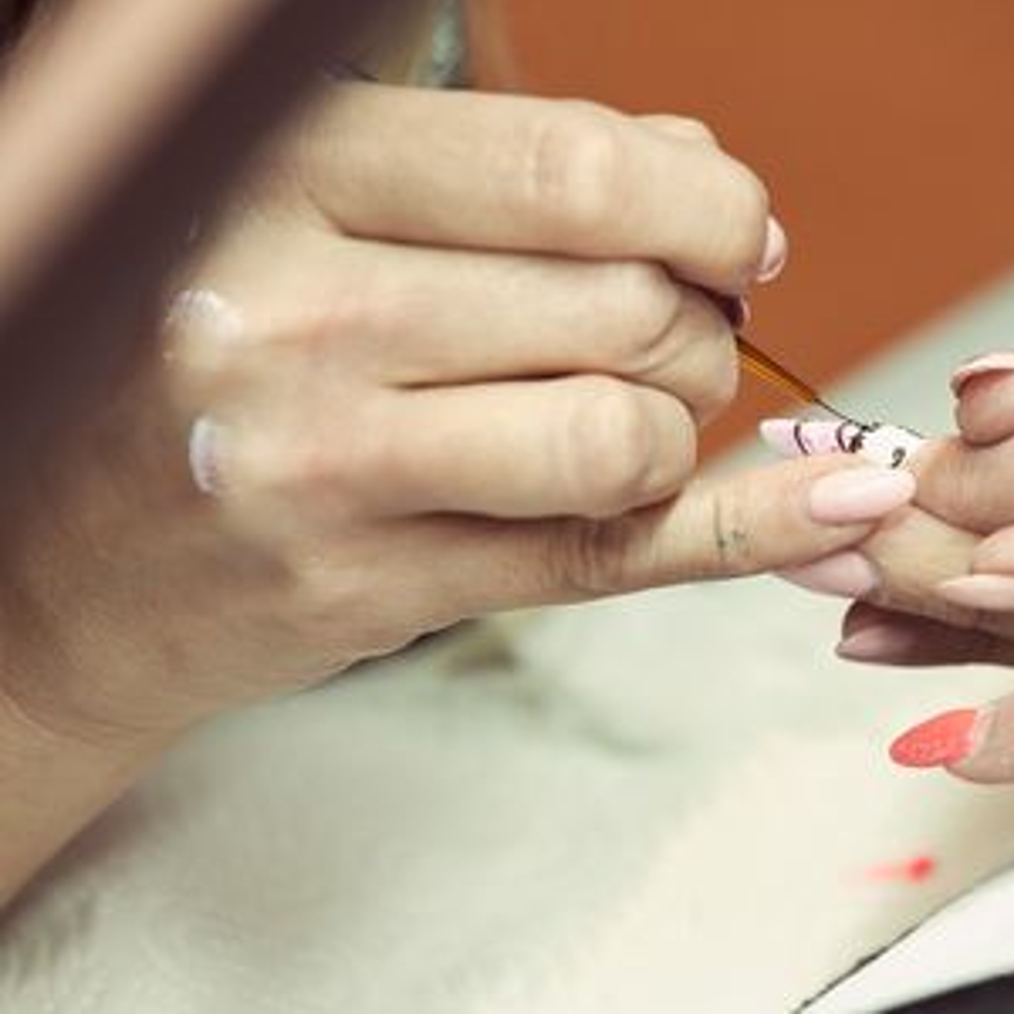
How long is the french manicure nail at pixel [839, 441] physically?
2 cm, roughly.

